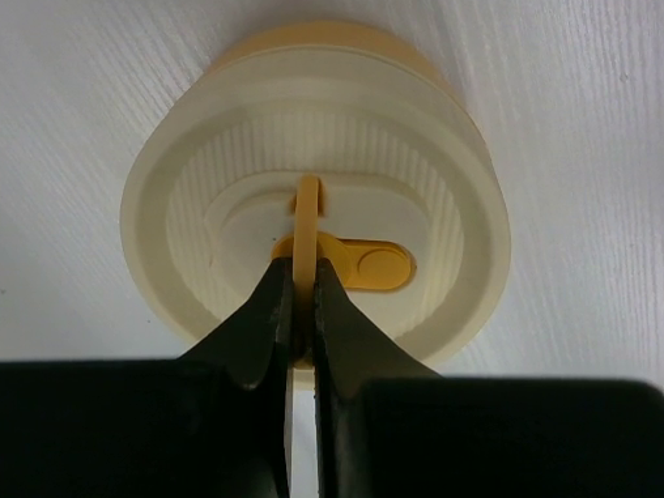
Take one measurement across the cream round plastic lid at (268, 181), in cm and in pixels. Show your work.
Physical size ≈ 10.4 cm
Opposite edges: (130, 168), (504, 205)
Size in the image = √((504 − 130)² + (205 − 168)²) = 376 px
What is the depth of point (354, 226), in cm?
14.3
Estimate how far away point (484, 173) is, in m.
0.14
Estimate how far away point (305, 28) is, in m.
0.17
